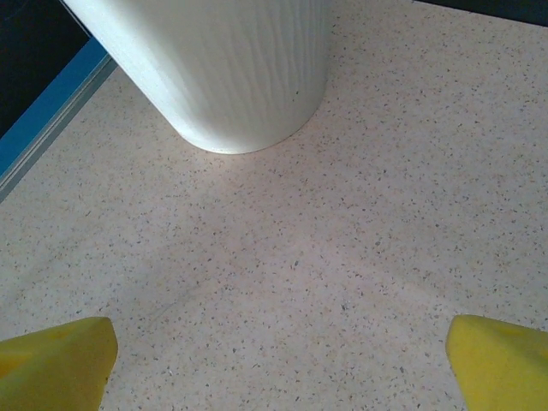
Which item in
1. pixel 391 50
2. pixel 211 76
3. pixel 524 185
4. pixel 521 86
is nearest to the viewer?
pixel 211 76

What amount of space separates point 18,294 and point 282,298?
314 millimetres

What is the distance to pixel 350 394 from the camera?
295 mm

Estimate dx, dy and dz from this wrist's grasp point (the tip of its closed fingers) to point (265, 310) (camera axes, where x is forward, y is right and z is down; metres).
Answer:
(0.243, -0.011, 0.067)

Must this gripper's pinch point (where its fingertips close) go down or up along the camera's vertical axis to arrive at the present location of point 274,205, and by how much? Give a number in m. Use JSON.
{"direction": "up", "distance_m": 0.038}

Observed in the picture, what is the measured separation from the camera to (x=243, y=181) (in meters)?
0.397

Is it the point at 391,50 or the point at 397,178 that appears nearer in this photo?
the point at 397,178

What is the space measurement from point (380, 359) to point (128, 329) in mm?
255

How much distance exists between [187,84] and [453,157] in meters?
0.289

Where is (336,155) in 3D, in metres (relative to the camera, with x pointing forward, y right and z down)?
(0.390, 0.071, -0.062)

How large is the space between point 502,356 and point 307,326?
0.868ft

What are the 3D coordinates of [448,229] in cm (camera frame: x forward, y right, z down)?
(33.6, 17.4, 2.1)

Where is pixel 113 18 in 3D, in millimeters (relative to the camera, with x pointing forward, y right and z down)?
(249, -121, -143)

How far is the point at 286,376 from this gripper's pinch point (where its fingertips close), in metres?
0.248

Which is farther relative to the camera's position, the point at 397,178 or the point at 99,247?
the point at 99,247

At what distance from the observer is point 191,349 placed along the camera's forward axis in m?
0.333

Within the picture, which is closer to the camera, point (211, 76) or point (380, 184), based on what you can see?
point (211, 76)

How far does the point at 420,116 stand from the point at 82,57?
53.9 centimetres

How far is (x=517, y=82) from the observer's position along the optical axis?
0.387 m

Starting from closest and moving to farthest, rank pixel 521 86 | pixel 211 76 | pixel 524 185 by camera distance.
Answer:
pixel 211 76, pixel 524 185, pixel 521 86

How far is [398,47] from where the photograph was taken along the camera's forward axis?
1.433 feet

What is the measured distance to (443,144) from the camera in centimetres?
37.3

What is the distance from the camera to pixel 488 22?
0.428 metres

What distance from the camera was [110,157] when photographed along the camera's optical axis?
0.446 meters

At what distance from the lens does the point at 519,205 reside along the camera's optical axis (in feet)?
1.095

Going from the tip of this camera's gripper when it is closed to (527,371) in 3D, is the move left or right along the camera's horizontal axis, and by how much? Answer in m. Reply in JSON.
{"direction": "right", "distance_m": 0.048}

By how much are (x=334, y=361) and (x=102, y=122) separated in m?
0.433
